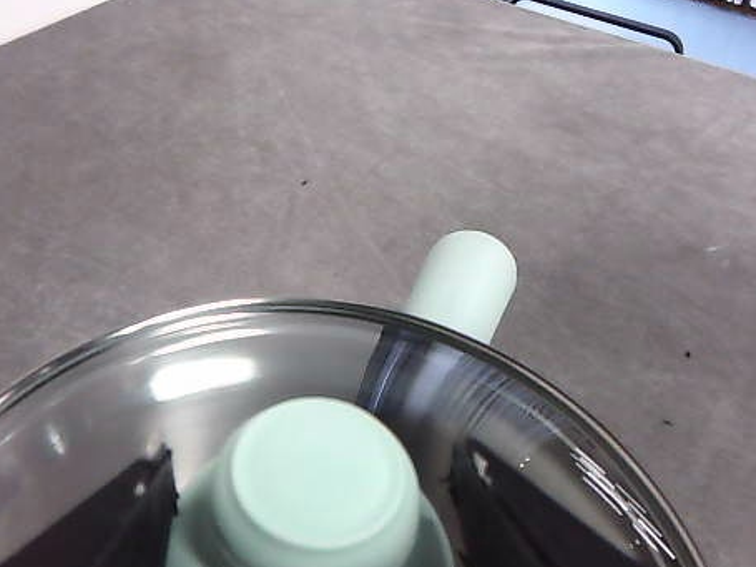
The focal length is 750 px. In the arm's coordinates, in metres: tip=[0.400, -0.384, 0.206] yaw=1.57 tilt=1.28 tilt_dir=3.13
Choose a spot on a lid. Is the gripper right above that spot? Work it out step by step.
Lid: pixel (180, 378)
Going straight down, the gripper lands at: (316, 439)
Error right in the image ≈ -0.033 m
Error up in the image ≈ 0.043 m
Image right, in the arm's axes = (cos(yaw), sin(yaw)) = (cos(1.57), sin(1.57)) = (0.001, 1.000)
Image up, in the arm's axes = (-sin(yaw), cos(yaw)) = (-1.000, 0.001)
Move = error right × image right + error up × image up = -0.033 × (0.001, 1.000) + 0.043 × (-1.000, 0.001) = (-0.043, -0.033) m
Goal = tip + move = (0.400, -0.384) + (-0.043, -0.033) = (0.357, -0.417) m
Length of the move = √((-0.043)² + (-0.033)²) = 0.054 m
Lined up (within 0.02 m)? 0.054 ≥ 0.02, so no
